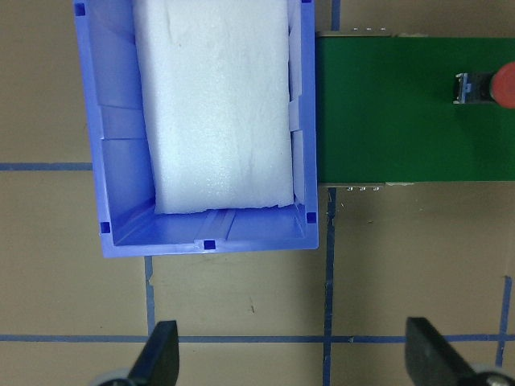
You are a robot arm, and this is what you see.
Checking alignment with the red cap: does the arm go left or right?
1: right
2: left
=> 1
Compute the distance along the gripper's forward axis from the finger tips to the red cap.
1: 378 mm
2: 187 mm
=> 2
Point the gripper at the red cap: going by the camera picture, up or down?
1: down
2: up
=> 2
